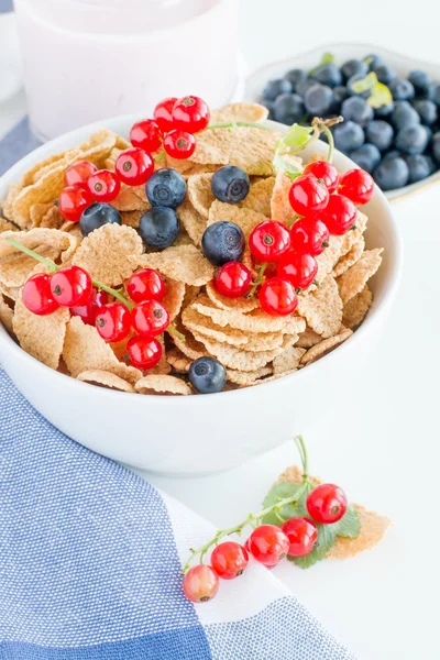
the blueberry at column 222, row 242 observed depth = 40.6 centimetres
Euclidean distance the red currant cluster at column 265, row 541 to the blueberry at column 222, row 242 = 9.1 centimetres
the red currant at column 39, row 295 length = 1.2 centimetres
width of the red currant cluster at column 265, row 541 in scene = 1.6 centimetres
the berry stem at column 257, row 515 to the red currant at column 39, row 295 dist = 9.4 centimetres
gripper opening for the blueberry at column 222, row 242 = 1.4 centimetres
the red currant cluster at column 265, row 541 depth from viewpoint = 41.1 centimetres
